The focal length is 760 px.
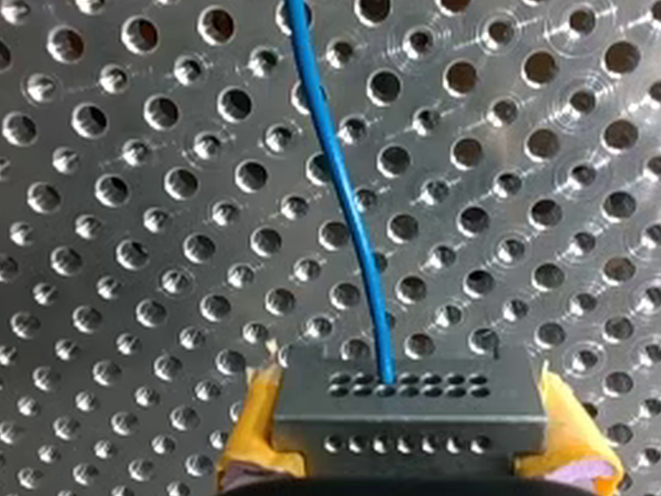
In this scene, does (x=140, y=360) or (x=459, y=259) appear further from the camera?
(x=140, y=360)

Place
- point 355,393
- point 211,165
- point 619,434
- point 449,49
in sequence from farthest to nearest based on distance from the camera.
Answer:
point 619,434 → point 211,165 → point 449,49 → point 355,393

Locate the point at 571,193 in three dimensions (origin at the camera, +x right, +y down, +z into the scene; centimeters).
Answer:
(6.6, -1.5, 20.7)

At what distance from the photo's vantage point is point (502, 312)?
0.225 m

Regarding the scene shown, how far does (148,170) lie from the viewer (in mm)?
220

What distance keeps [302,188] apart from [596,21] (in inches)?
3.48

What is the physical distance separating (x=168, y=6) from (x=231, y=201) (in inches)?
2.08

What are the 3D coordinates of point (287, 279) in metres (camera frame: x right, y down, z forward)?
(-0.013, 0.009, 0.229)

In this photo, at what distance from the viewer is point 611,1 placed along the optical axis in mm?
186

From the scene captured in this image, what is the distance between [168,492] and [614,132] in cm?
19.0

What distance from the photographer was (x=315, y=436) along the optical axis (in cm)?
10.8

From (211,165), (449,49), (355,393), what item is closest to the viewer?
(355,393)

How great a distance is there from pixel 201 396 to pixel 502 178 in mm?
120

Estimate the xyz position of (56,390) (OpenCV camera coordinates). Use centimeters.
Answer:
(-8.9, 4.7, 25.6)

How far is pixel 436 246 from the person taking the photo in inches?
8.62

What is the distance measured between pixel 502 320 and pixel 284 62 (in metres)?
0.097

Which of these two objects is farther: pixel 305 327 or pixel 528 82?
pixel 305 327

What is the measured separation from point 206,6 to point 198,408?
126 mm

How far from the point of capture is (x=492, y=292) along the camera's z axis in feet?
0.732

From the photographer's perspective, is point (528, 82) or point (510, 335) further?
point (510, 335)

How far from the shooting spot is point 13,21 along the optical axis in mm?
207

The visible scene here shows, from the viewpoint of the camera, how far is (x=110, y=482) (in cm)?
27.1

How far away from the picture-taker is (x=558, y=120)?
199mm
